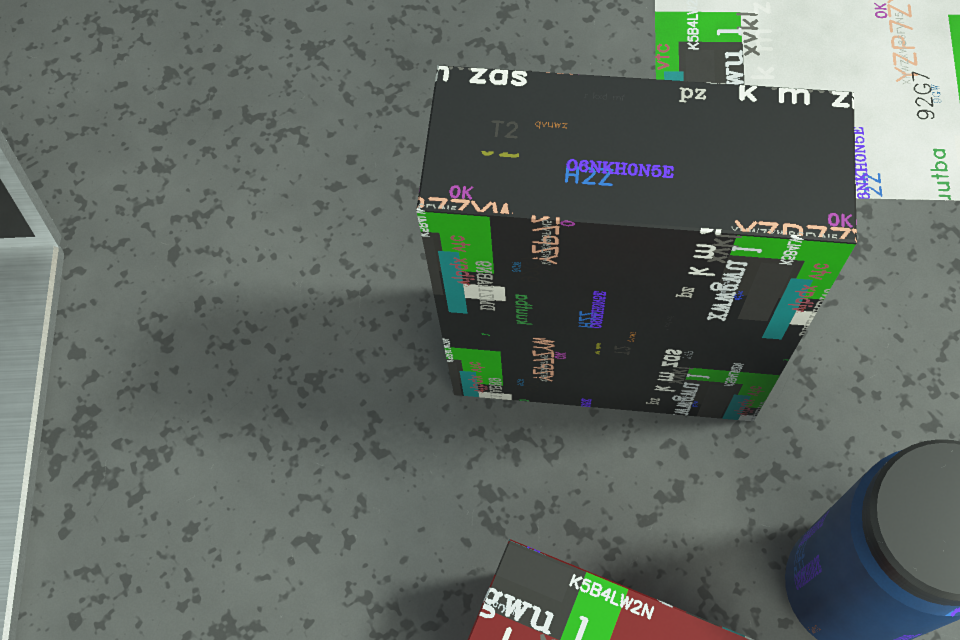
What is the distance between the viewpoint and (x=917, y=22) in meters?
0.669

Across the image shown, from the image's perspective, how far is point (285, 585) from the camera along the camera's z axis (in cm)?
55.9

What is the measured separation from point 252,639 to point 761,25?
44.6cm

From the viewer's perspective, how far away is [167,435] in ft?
1.940

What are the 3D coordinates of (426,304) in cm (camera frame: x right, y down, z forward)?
(-2.9, -0.8, 61.3)

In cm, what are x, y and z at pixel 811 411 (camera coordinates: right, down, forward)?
(16.9, 4.7, 58.0)

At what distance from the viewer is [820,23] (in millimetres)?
671

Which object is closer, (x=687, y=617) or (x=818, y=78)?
(x=687, y=617)

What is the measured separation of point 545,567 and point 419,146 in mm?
273

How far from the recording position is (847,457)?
0.570 metres

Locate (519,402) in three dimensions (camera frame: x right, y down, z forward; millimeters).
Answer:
(20, 43, 589)

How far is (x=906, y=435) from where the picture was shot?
1.881ft

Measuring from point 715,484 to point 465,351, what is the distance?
146 mm

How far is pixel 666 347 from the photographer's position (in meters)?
0.500

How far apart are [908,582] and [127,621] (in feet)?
1.185

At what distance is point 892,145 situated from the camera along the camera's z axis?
63.8 centimetres

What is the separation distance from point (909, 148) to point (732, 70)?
4.27 inches

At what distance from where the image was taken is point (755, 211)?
398 mm

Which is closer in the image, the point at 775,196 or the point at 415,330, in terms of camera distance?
the point at 775,196

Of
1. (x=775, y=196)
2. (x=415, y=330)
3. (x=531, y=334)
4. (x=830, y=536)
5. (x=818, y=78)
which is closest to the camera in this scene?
(x=775, y=196)

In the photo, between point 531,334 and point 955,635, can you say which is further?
point 955,635

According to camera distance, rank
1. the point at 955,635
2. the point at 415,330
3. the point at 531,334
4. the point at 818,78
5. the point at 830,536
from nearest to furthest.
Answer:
the point at 830,536 < the point at 531,334 < the point at 955,635 < the point at 415,330 < the point at 818,78

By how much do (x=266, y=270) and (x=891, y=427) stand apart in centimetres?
33.9
